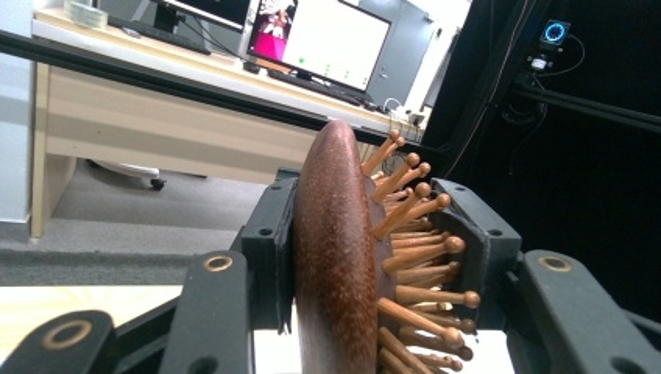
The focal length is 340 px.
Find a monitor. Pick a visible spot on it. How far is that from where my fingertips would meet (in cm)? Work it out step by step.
Where the fingertips would meet: at (360, 209), depth ≈ 11.4 cm
Monitor: at (320, 36), depth ≈ 155.0 cm
Forward = object depth - fingertip depth = 155.0 - 11.4 = 143.6 cm
Right of the fingertips ≈ -6.0 cm
Down from the fingertips ≈ -70.0 cm
Total distance = sqrt(forward^2 + right^2 + down^2) = sqrt(143.6^2 + (-6.0)^2 + (-70.0)^2) = 159.9 cm
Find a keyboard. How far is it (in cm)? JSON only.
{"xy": [190, 45], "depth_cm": 128.1}
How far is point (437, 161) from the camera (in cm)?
131.3
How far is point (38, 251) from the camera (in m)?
1.11
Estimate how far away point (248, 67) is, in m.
1.31
